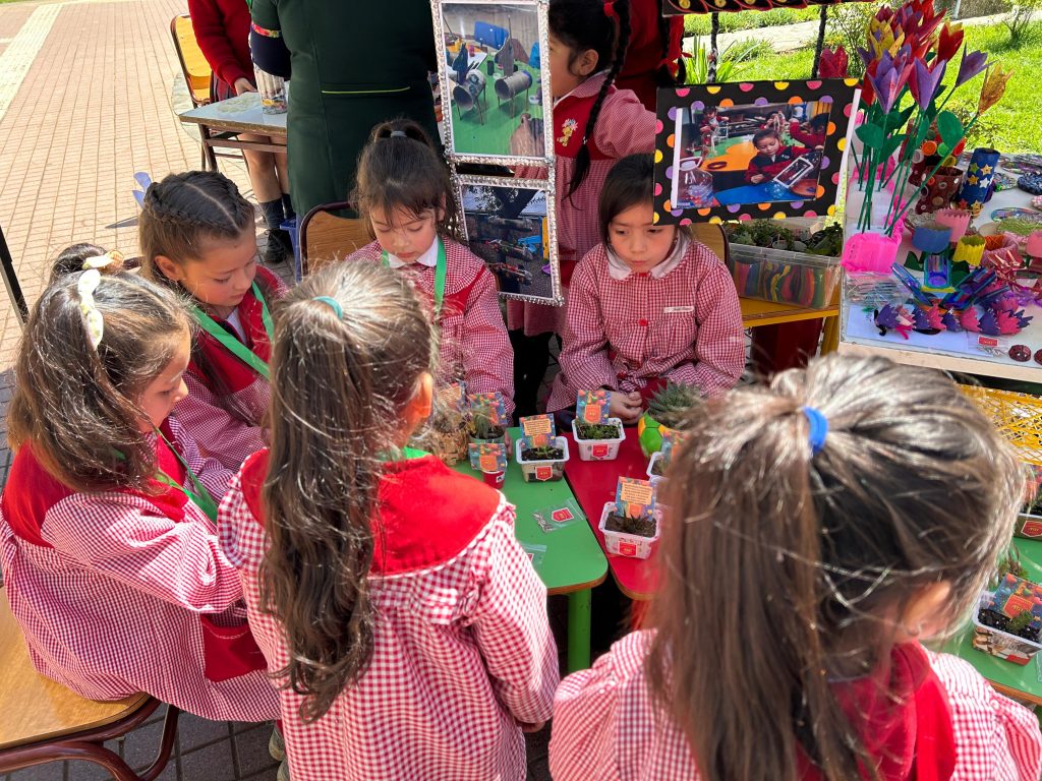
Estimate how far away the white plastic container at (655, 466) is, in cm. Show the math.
Edges: (661, 451), (653, 485)
Physical size ≈ 9.0 cm
Apparent size = √((661 − 653)² + (485 − 451)²) = 35 px
Focal length ≈ 740 px
Distance = focal length × physical size ÷ apparent size = 740 × 9.0 ÷ 35 = 190.3 cm
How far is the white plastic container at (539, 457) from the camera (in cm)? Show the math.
Edges: (515, 455), (568, 455)
Physical size ≈ 13.9 cm
Apparent size = 568 − 515 = 53 px
Distance = focal length × physical size ÷ apparent size = 740 × 13.9 ÷ 53 = 194.1 cm
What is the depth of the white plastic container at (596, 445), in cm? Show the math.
Edges: (573, 437), (625, 437)
Physical size ≈ 13.9 cm
Apparent size = 625 − 573 = 52 px
Distance = focal length × physical size ÷ apparent size = 740 × 13.9 ÷ 52 = 197.8 cm
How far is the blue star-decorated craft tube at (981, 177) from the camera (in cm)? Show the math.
Edges: (996, 150), (974, 215)
Physical size ≈ 26.9 cm
Apparent size = √((996 − 974)² + (215 − 150)²) = 69 px
Distance = focal length × physical size ÷ apparent size = 740 × 26.9 ÷ 69 = 288.5 cm
